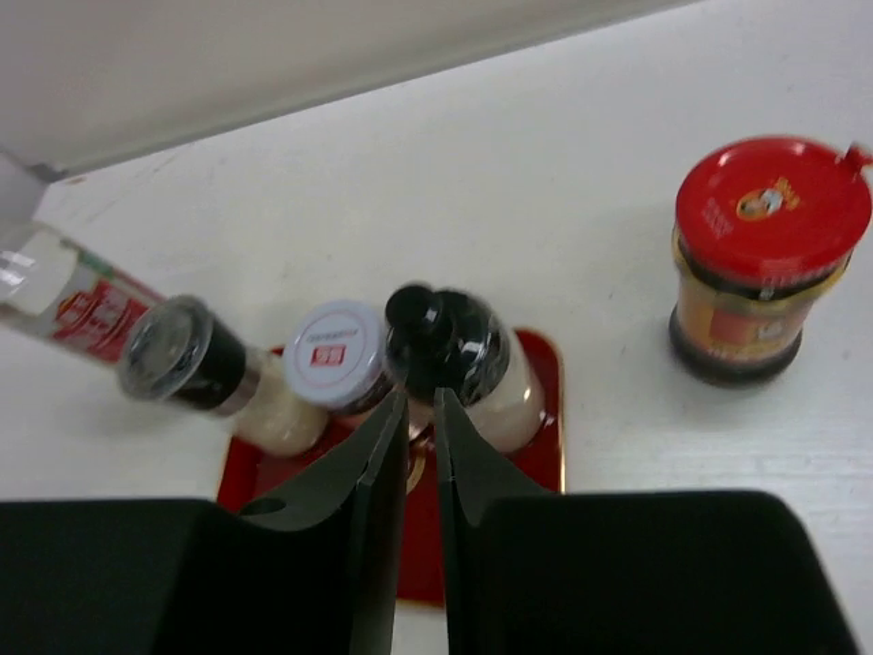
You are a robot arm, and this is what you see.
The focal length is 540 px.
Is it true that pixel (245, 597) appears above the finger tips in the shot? no
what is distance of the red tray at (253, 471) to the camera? 38.8 centimetres
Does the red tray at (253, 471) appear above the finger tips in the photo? no
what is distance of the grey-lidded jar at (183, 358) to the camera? 27.7 centimetres
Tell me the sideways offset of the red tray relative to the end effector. left: 12.9 centimetres
